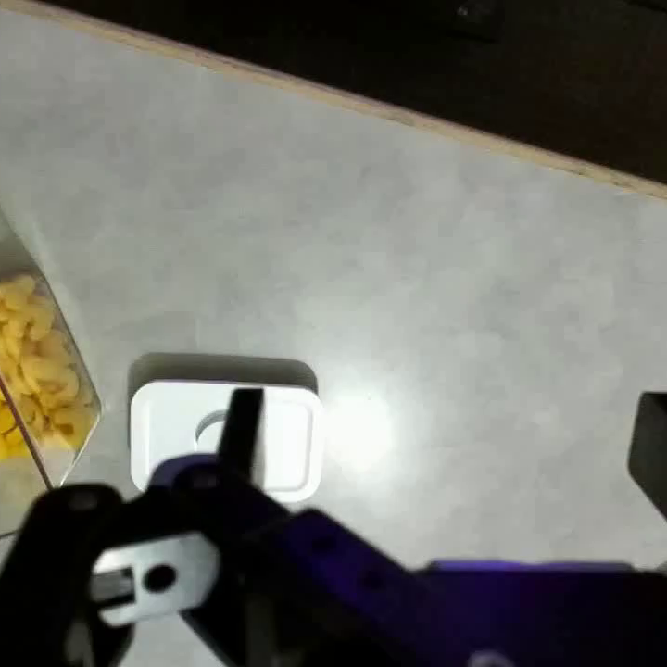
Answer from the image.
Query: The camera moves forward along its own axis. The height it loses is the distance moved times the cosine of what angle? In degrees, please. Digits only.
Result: 17
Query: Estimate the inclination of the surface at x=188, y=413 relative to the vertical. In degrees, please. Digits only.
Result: 73
